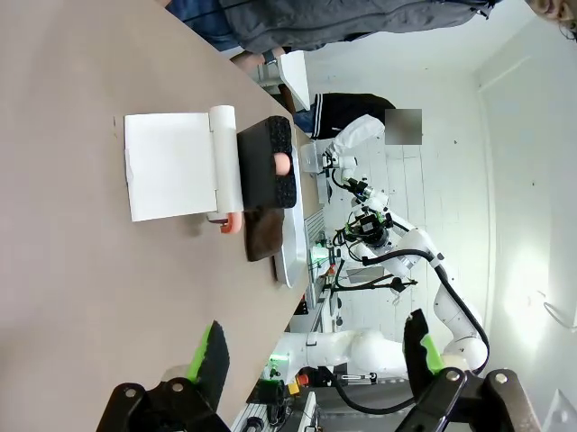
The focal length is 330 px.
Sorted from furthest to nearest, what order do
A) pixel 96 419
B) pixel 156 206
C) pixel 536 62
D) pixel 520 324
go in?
pixel 520 324 → pixel 536 62 → pixel 156 206 → pixel 96 419

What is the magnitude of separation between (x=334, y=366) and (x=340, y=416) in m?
2.957

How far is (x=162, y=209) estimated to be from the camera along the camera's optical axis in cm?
29.6

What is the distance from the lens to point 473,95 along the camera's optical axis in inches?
125.77

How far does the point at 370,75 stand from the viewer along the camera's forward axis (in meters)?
3.509

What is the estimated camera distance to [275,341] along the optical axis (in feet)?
2.282

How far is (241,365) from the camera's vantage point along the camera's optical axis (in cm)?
49.8

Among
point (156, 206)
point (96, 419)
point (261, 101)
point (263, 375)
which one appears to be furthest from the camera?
point (263, 375)

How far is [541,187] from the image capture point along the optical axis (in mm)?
2183

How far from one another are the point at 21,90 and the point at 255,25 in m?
0.492

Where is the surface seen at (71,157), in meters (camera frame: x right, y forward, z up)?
(-0.168, 0.213, 0.049)

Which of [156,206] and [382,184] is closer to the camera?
[156,206]

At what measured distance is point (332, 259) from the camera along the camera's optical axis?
2.149 m

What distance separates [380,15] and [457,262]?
355.6 centimetres

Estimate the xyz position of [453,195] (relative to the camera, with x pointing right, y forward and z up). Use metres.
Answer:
(1.889, 3.400, 0.287)

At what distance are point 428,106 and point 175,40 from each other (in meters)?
3.653

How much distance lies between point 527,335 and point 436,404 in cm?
337.5

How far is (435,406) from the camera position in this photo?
0.249 ft

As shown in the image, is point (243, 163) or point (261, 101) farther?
point (261, 101)

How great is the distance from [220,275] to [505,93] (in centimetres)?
335.1

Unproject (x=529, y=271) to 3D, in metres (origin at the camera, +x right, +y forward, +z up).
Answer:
(2.249, 2.440, -0.470)

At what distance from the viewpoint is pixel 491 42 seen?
2318 millimetres

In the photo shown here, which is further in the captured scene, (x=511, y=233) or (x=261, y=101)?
(x=511, y=233)
